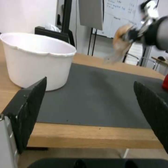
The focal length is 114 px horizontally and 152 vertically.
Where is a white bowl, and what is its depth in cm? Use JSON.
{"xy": [36, 63], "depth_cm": 28.0}
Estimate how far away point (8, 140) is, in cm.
6.4
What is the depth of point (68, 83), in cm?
40.9
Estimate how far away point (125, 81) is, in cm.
55.6
